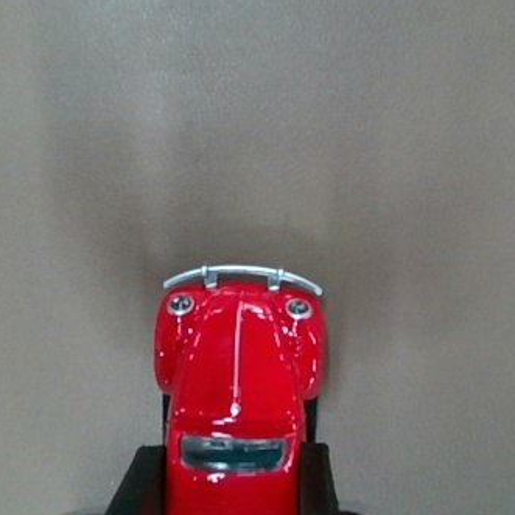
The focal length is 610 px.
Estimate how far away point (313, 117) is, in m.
0.164
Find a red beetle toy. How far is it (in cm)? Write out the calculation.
Location: (240, 329)
Opposite edges: (165, 441), (304, 441)
Apparent span = 304 - 165 = 139 px
Real span ~ 3.3 cm
Distance = focal length * real span / apparent span = 610 * 3.3 / 139 = 14.5 cm
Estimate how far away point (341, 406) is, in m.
0.177
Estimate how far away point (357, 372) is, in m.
0.176
